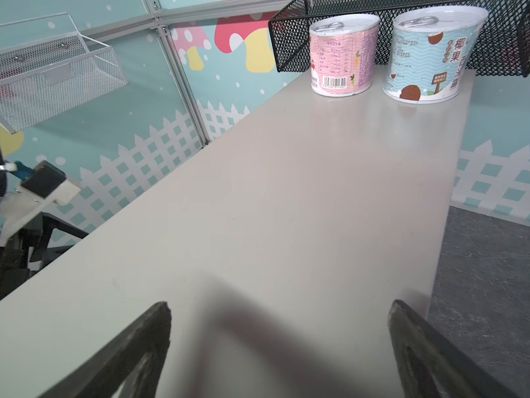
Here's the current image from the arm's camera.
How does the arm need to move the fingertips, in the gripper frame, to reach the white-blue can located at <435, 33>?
Right 136 millimeters, up 113 millimeters and forward 162 millimeters.
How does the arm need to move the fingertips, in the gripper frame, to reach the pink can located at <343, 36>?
Right 67 millimeters, up 116 millimeters and forward 203 millimeters.
